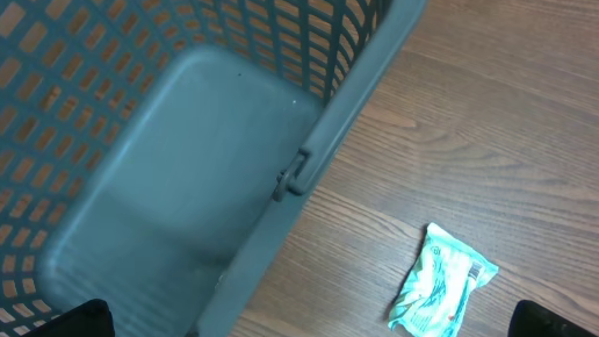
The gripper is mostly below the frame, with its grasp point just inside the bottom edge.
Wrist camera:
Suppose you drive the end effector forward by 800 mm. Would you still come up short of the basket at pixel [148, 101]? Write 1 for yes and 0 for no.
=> 0
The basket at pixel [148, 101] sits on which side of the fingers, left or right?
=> left
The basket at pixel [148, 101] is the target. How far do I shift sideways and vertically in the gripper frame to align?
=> left by 194 mm / down by 36 mm
